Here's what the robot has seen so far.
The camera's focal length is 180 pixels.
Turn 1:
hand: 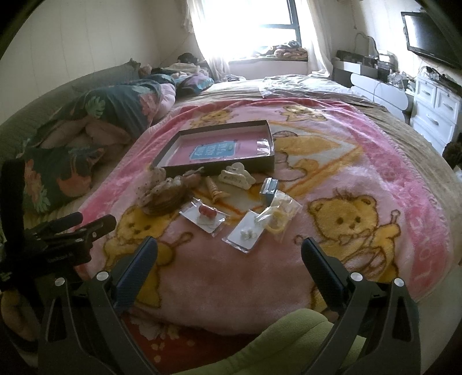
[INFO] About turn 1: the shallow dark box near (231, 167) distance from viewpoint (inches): 14.3
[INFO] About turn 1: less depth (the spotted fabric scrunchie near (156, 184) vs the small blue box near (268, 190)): small blue box
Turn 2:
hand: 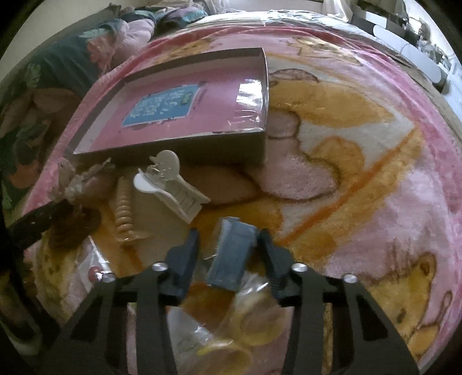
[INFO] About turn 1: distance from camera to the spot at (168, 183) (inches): 14.4
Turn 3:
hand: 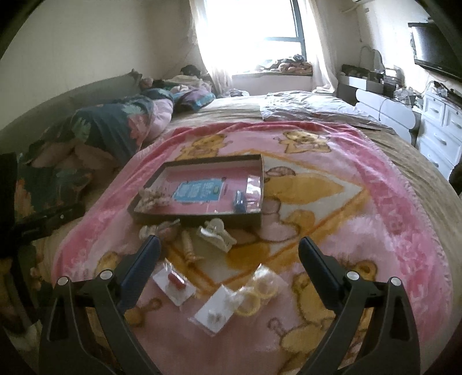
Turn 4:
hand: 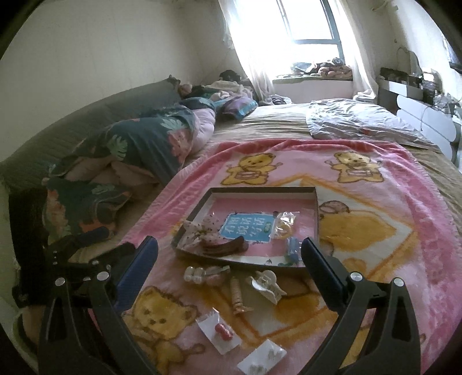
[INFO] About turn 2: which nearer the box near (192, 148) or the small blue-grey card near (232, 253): small blue-grey card
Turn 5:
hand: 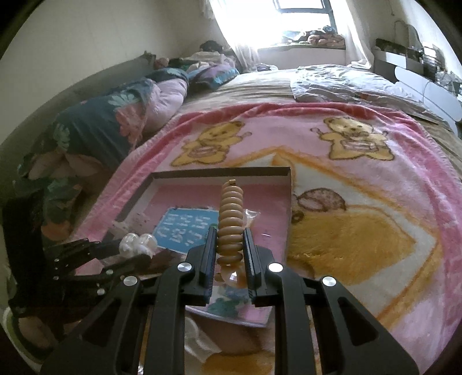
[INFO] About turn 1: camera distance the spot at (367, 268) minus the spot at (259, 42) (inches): -81.4
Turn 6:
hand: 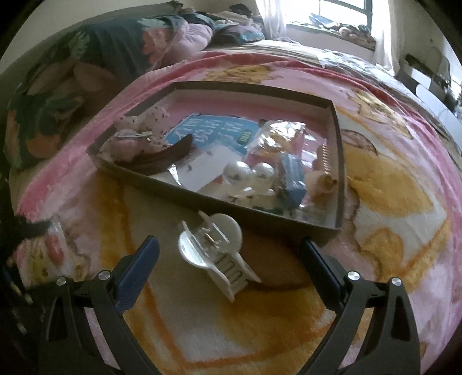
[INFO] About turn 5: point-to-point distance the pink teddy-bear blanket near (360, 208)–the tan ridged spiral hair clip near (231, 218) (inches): 8.5
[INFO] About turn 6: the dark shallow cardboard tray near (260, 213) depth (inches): 4.4
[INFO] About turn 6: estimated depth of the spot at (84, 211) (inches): 6.5
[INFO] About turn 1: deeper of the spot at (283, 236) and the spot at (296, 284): spot at (283, 236)
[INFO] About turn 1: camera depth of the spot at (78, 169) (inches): 17.5
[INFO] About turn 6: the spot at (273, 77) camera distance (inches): 14.8
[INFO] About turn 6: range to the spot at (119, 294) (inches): 2.3
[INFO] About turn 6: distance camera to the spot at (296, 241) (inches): 5.1
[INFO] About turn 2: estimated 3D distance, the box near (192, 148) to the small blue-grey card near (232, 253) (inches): 3.6
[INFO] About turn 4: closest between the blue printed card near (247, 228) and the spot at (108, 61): blue printed card near (247, 228)
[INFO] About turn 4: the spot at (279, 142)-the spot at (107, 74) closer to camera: spot at (279, 142)
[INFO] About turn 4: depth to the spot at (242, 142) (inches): 31.7
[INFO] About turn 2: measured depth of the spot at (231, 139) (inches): 5.1
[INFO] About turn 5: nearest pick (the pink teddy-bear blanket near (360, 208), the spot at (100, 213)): pink teddy-bear blanket near (360, 208)
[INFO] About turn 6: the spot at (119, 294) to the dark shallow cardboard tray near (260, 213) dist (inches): 3.7
